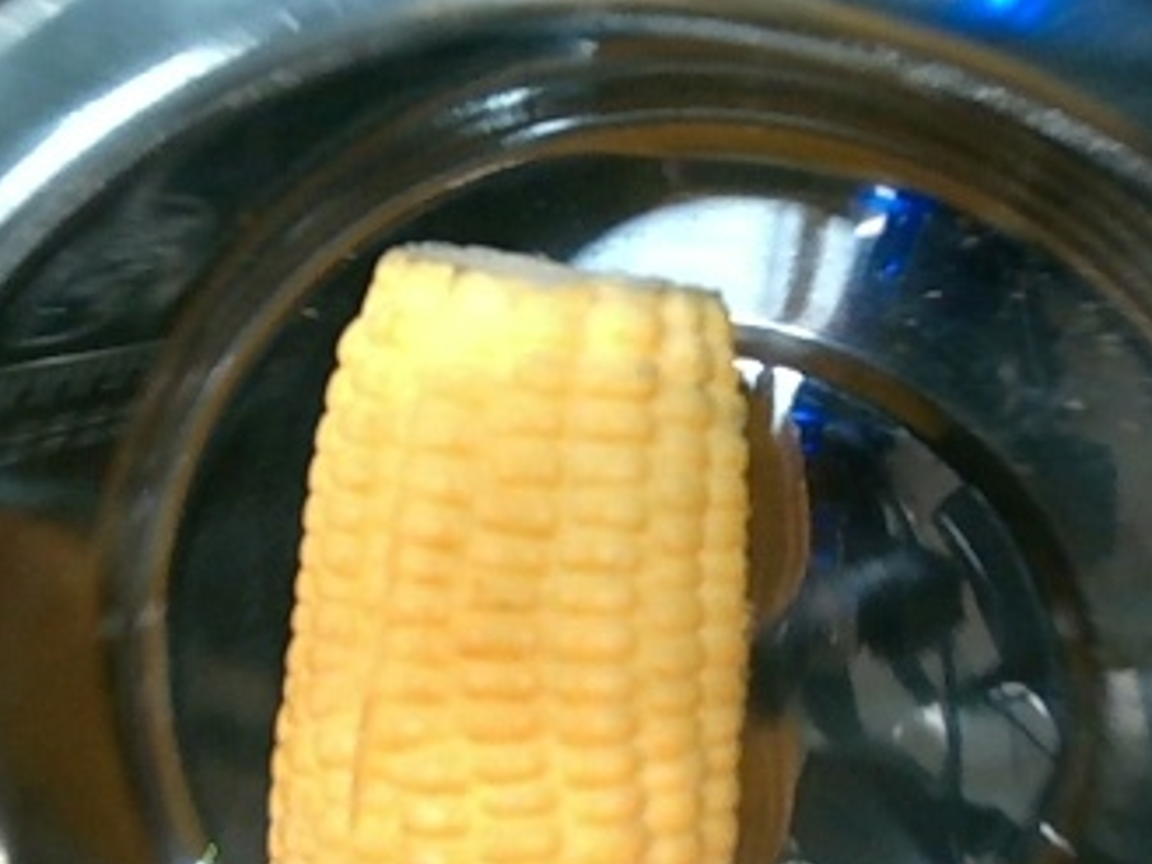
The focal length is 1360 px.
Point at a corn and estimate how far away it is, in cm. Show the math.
Pixel: (519, 631)
Opposite edges: (273, 825), (730, 857)
Size in pixels = √((730 − 273)² + (857 − 825)²) = 458 px
Actual size ≈ 4.3 cm
Distance from the camera = focal length × actual size ÷ size in pixels = 1360 × 4.3 ÷ 458 = 12.8 cm
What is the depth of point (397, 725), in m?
0.119
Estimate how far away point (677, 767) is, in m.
0.124
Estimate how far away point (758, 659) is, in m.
0.232
